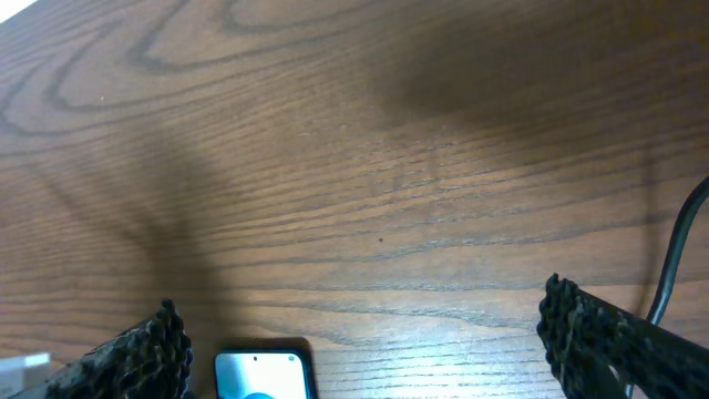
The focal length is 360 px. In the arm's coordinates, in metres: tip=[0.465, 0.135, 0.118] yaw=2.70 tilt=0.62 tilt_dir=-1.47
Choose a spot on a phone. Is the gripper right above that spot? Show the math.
Phone: at (257, 372)
Where the gripper would land: (426, 276)
Gap right in the image ≈ -0.113 m
Gap up in the image ≈ -0.070 m
Image right, in the arm's axes = (cos(yaw), sin(yaw)) = (cos(2.70), sin(2.70)) = (-0.904, 0.427)
Image up, in the arm's axes = (-sin(yaw), cos(yaw)) = (-0.427, -0.904)
Move = gap right × image right + gap up × image up = -0.113 × (-0.904, 0.427) + (-0.070) × (-0.427, -0.904) = (0.132, 0.015) m
Target = tip + move = (0.465, 0.135) + (0.132, 0.015) = (0.597, 0.150) m
Length of the move = √(0.132² + 0.015²) = 0.133 m
Lined up (within 0.02 m)? 0.133 ≥ 0.02, so no
